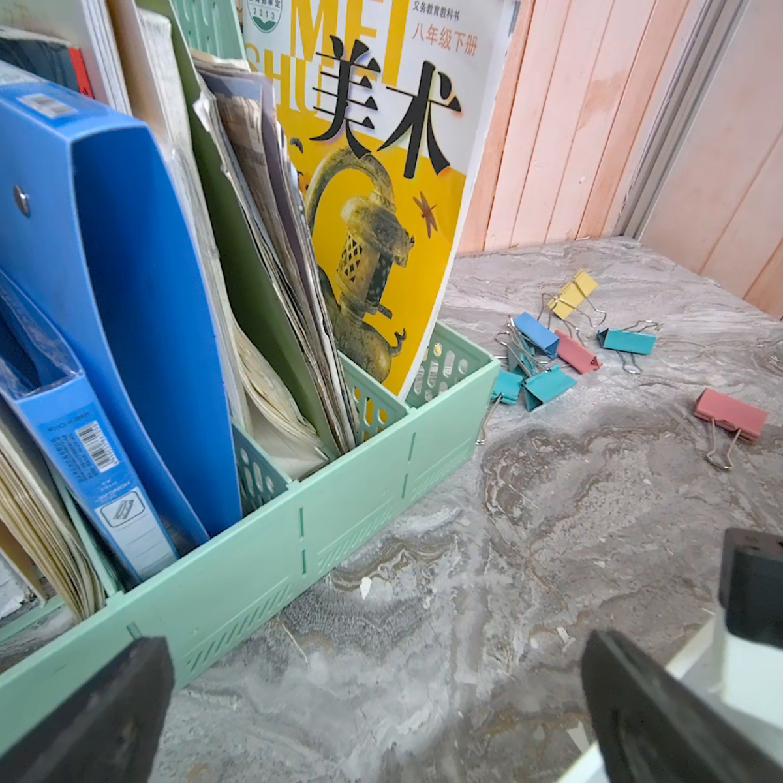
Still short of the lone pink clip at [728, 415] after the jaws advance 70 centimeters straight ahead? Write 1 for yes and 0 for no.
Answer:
0
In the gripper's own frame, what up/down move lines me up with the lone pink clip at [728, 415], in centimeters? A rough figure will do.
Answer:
Down 10 centimeters
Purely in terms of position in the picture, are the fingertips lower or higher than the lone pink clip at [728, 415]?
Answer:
Lower
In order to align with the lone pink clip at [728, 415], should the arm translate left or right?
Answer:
Right
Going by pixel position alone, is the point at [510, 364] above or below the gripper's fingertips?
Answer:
Above
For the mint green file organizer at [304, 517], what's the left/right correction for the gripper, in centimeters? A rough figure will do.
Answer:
Left 4 centimeters
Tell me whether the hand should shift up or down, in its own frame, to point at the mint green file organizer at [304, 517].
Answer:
Down
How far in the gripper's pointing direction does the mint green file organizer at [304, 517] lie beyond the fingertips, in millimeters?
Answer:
107 millimeters
